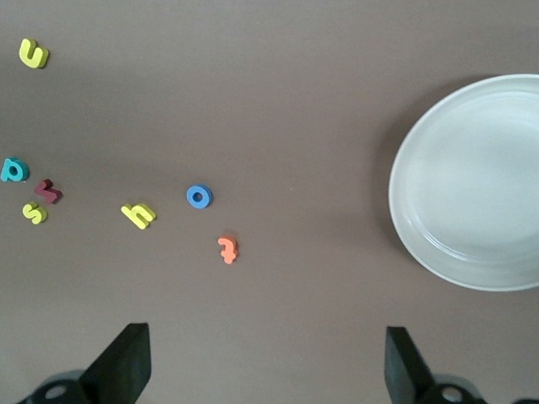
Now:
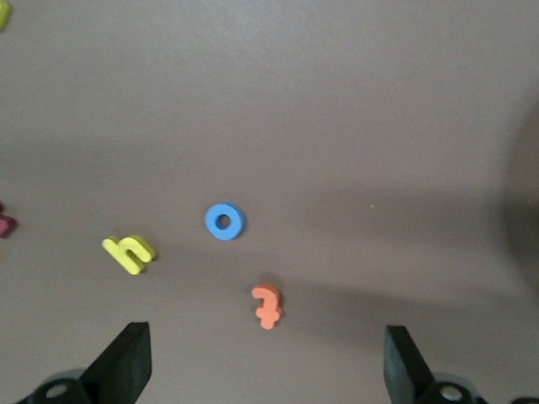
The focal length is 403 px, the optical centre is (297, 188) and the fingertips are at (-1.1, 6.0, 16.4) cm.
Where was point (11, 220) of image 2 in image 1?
[59, 192]
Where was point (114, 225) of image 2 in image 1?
[128, 198]
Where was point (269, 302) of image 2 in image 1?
[228, 247]
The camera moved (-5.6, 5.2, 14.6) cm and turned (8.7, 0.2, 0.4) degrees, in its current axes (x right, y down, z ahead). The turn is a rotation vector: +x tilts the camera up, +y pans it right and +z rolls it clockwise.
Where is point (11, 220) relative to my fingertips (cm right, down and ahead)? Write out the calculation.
Same point in image 1: (59, 192)
Lens distortion: small
With the camera's turn undone = (59, 192) rotated by (-8.7, -0.2, -0.4) degrees = (54, 256)
Parallax in x = 54 - 11 = 43 px
Pixels from centre = 54 - 297 = -243 px
Depth = (focal length · move right - pixels from centre · move ahead) / parallax = (403 · (-5.6) - (-243) · 14.6) / 43 = (-2256.8 - (-3547.8)) / 43 = 1291 / 43 = 30.0 cm
Right of the camera ≈ -21.5 cm
Down from the camera ≈ 2.4 cm
From the fingertips = (right, down, depth) - fingertips = (-21.5, 2.4, 30.0) - (-1.1, 6.0, 16.4) = (-20.4, -3.6, 13.6) cm
If I closed now, would that point be between the fingertips? no
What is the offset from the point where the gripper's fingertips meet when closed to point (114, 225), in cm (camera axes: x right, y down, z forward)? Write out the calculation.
Same point in image 1: (128, 198)
Lens distortion: small
With the camera's turn undone = (128, 198) rotated by (-8.7, -0.2, -0.4) degrees = (124, 261)
Parallax in y = 261 - 225 = 36 px
Pixels from centre = 261 - 188 = 73 px
Depth = (focal length · move down - pixels from centre · move ahead) / parallax = (403 · 5.2 - 73 · 14.6) / 36 = (2095.6 - 1065.8) / 36 = 1029.8 / 36 = 28.6 cm
Right of the camera = (x - centre x) · depth / focal length = (114 - 297) · 28.6 / 403 = -13.0 cm
Down from the camera = (y - centre y) · depth / focal length = (225 - 188) · 28.6 / 403 = 2.6 cm
From the fingertips = (right, down, depth) - fingertips = (-13.0, 2.6, 28.6) - (-1.1, 6.0, 16.4) = (-11.9, -3.4, 12.2) cm
If I closed now, would that point be between the fingertips? no
